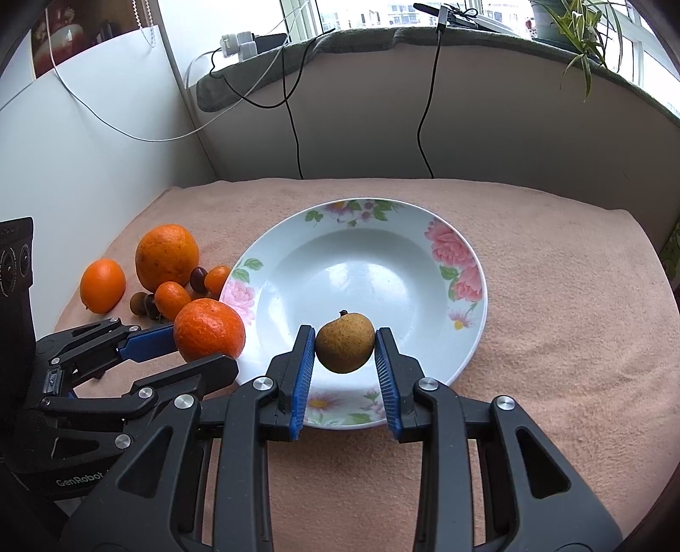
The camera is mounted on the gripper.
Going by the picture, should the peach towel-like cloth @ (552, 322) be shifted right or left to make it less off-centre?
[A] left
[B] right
A
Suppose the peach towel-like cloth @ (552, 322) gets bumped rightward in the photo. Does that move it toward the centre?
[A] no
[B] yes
A
